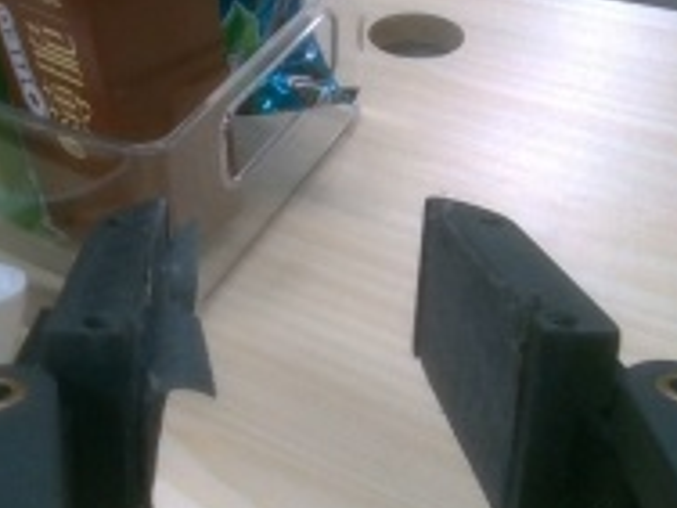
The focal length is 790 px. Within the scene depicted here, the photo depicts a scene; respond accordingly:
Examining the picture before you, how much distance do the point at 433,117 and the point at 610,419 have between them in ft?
0.996

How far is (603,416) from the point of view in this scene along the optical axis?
76 millimetres

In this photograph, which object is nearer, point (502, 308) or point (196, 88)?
point (502, 308)

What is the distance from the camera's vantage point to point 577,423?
77mm

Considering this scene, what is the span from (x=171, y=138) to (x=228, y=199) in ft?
0.193

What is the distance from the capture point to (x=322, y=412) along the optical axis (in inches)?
9.81

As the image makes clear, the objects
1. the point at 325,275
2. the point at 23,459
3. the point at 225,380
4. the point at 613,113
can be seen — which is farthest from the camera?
the point at 613,113

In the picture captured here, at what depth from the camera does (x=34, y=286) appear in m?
0.280

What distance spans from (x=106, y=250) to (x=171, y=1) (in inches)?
5.83

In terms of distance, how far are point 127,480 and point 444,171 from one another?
276 mm

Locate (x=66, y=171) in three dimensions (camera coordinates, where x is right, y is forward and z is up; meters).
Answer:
(-0.088, 0.243, 0.027)

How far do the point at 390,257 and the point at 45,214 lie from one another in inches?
5.05

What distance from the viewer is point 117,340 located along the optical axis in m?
0.071

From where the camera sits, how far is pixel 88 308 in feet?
0.248

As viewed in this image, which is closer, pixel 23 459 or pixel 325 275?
pixel 23 459

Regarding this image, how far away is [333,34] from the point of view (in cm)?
30.5

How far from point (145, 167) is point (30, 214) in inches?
3.29

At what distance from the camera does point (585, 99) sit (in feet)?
1.237

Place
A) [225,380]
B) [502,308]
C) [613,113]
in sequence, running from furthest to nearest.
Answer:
[613,113] > [225,380] > [502,308]

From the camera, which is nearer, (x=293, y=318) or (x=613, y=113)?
(x=293, y=318)

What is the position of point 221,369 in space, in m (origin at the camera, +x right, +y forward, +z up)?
(-0.039, 0.260, -0.038)

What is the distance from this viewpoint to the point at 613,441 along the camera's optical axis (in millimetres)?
73

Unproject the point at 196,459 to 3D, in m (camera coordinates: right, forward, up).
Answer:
(-0.043, 0.236, -0.062)
